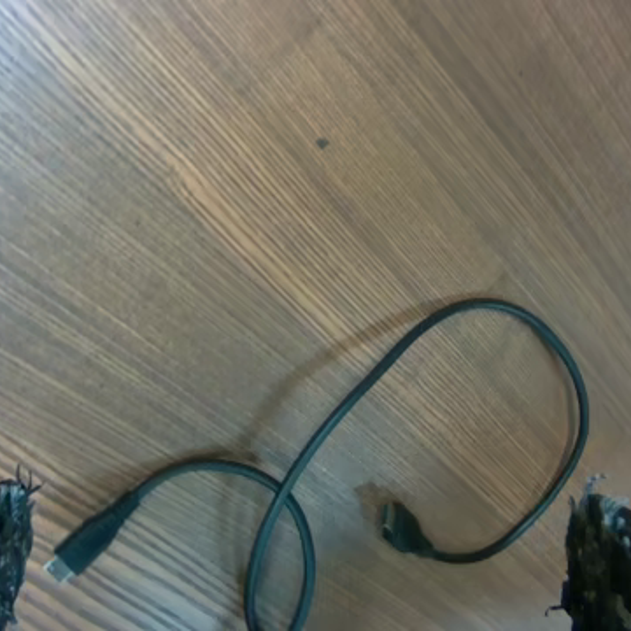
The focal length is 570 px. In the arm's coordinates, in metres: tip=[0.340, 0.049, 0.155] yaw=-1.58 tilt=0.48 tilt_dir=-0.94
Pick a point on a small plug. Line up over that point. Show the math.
Small plug: at (402, 531)
Going straight down, the gripper lands at: (157, 327)
Gap right in the picture ≈ 0.132 m
Gap up in the picture ≈ -0.130 m
Picture right, in the arm's axes = (cos(yaw), sin(yaw)) = (cos(-1.58), sin(-1.58)) = (-0.009, -1.000)
Picture up, in the arm's axes = (-sin(yaw), cos(yaw)) = (1.000, -0.009)
Move = gap right × picture right + gap up × picture up = 0.132 × (-0.009, -1.000) + (-0.130) × (1.000, -0.009) = (-0.131, -0.131) m
Target = tip + move = (0.340, 0.049) + (-0.131, -0.131) = (0.209, -0.082) m
Distance to move = √((-0.131)² + (-0.131)²) = 0.185 m
Already lined up (within 0.02 m)? 0.185 ≥ 0.02, so no
